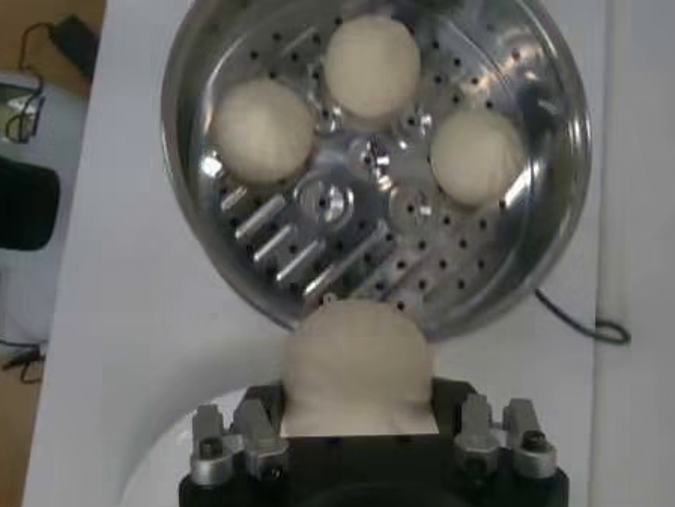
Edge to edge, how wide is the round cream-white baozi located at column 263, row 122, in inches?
2.8 in.

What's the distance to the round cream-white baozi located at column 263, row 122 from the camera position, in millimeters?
348 mm.

